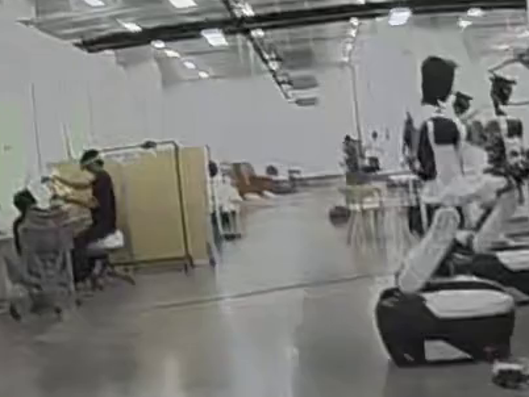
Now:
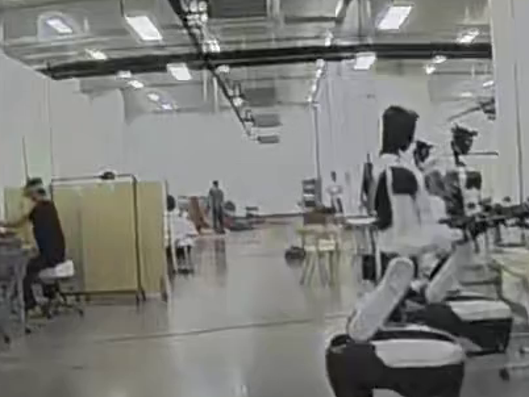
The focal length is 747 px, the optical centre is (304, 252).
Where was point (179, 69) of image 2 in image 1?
[213, 35]
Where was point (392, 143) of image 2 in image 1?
[432, 95]
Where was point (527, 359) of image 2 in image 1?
out of view
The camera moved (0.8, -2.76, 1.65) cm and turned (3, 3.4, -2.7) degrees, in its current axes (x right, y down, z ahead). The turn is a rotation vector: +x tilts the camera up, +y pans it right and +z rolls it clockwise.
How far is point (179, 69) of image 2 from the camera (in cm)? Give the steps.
Match in image 1: (213, 35)
Lens distortion: too large to triangulate
Depth by eye ≈ 814.0 cm
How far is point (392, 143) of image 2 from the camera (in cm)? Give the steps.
Match in image 1: (432, 95)
Lens distortion: small
With the camera's turn undone = (432, 95) rotated by (-3, -3.4, 2.7) degrees = (392, 142)
Shift in y = 142 - 143 = -1 px, too small to triangulate
Depth by eye ≈ 388.7 cm
